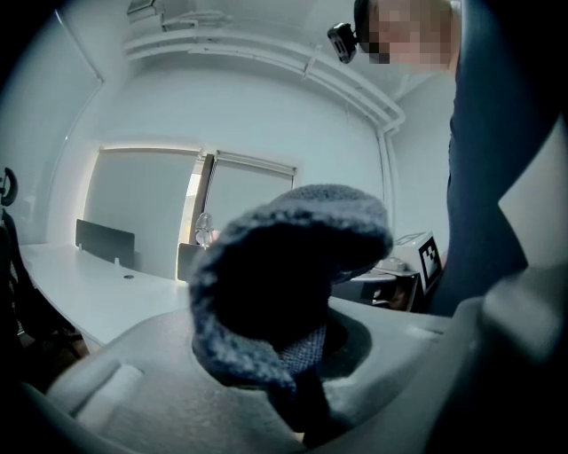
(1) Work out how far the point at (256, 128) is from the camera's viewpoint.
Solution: 39 inches
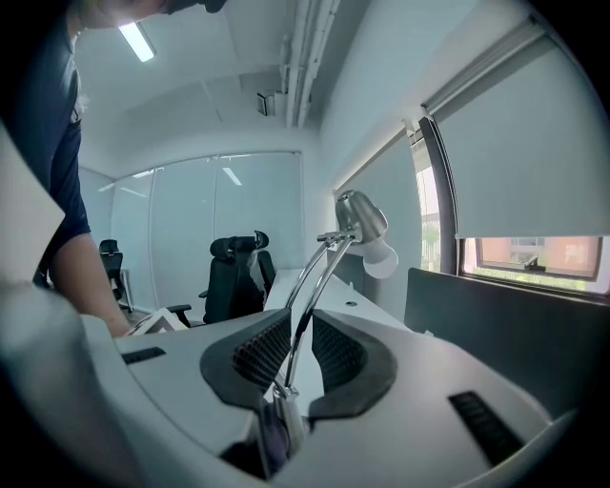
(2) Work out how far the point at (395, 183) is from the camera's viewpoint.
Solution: 29 inches
